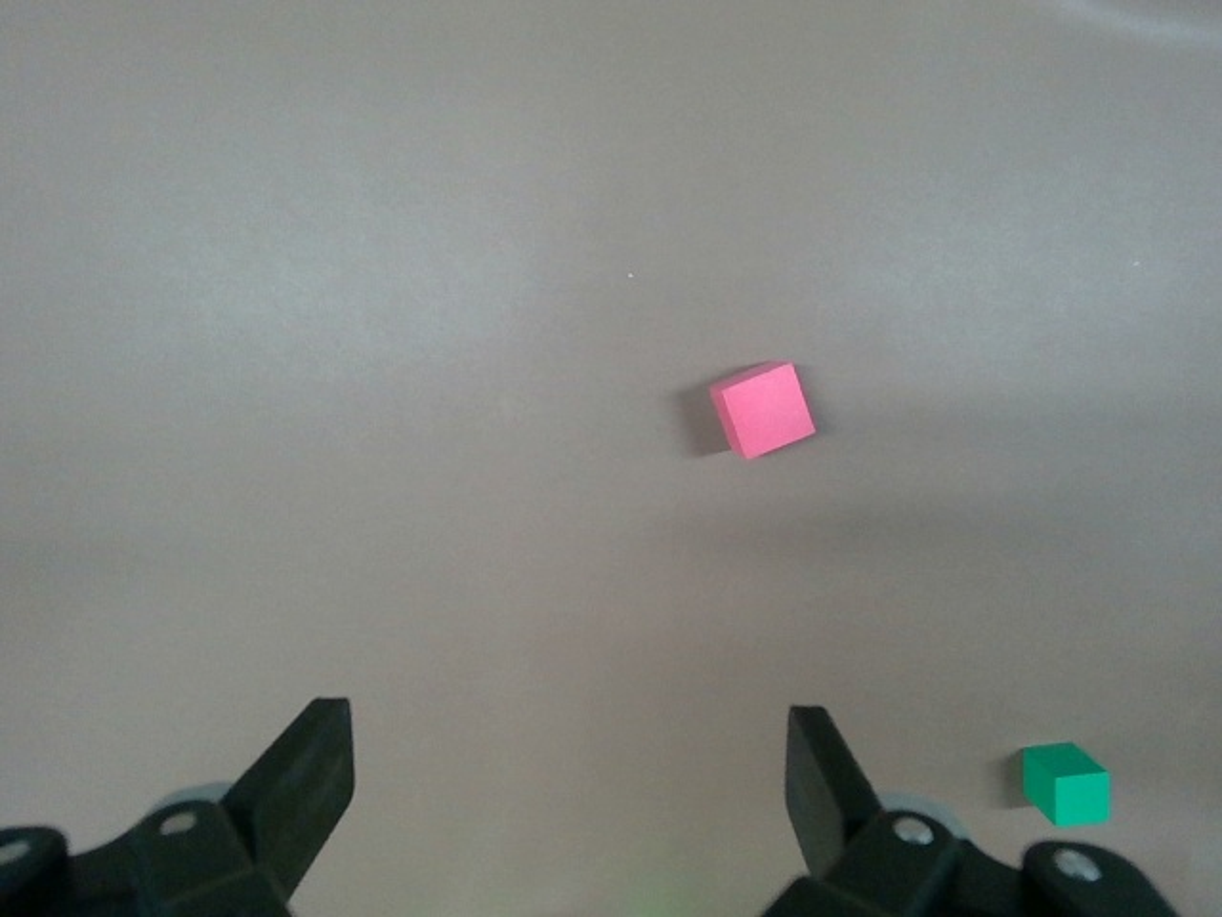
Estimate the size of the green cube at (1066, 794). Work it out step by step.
Physical size: about 7.3 cm
Edge pixels: (1066, 744), (1066, 826)
Apparent size = 826 - 744 = 82 px
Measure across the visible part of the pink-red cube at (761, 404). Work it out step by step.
Physical size: about 6.5 cm
Edge pixels: (748, 371), (779, 447)
Apparent size = sqrt((779 - 748)^2 + (447 - 371)^2) = 82 px
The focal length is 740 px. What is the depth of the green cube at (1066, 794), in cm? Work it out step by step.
Distance = focal length * physical size / apparent size = 740 * 7.3 / 82 = 65.9 cm
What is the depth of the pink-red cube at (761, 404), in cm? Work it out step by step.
Distance = focal length * physical size / apparent size = 740 * 6.5 / 82 = 58.7 cm
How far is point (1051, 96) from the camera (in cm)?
60.4
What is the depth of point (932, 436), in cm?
64.8
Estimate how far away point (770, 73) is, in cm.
59.4
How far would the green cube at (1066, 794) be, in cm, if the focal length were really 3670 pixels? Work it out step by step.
Distance = focal length * physical size / apparent size = 3670 * 7.3 / 82 = 326.7 cm
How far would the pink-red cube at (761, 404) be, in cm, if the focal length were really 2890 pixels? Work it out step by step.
Distance = focal length * physical size / apparent size = 2890 * 6.5 / 82 = 229.1 cm
